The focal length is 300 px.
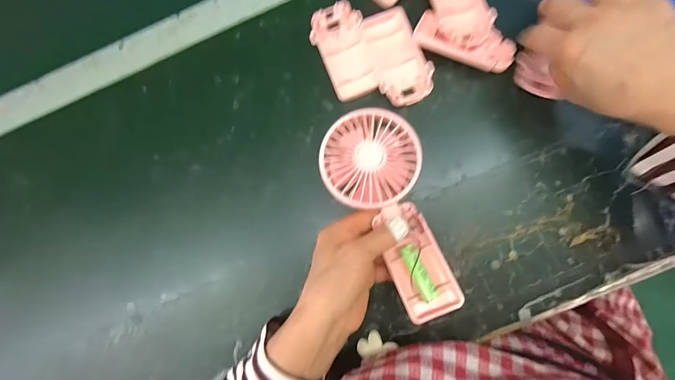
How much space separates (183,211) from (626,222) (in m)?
0.432

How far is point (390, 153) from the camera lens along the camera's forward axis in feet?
0.869

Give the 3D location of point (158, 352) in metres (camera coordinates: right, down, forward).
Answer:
(-0.181, 0.164, 0.308)

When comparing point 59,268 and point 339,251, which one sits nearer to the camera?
point 339,251

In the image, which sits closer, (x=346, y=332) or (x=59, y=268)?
(x=346, y=332)

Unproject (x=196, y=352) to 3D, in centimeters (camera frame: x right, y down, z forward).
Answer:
(-14.2, 16.3, 30.5)

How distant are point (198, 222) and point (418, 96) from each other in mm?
260

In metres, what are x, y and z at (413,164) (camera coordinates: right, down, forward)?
(0.066, -0.022, 0.264)

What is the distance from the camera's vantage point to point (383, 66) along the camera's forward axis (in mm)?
305

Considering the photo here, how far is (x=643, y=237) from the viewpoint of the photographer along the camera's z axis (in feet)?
0.903

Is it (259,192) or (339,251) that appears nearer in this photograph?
(339,251)

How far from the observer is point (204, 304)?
313 mm

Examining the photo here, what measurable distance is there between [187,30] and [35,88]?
178 millimetres

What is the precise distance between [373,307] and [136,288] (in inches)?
9.64

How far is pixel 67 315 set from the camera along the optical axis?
32.1 centimetres

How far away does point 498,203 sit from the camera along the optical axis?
29.4 centimetres

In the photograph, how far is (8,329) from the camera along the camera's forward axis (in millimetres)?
323

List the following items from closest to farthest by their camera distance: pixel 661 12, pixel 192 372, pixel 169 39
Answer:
pixel 661 12 → pixel 192 372 → pixel 169 39

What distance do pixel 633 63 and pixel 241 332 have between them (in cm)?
38.7

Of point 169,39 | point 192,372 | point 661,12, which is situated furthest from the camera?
point 169,39

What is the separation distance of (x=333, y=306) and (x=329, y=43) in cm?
25.1

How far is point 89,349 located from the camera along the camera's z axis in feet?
1.027

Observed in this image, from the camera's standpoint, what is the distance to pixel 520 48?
0.952ft
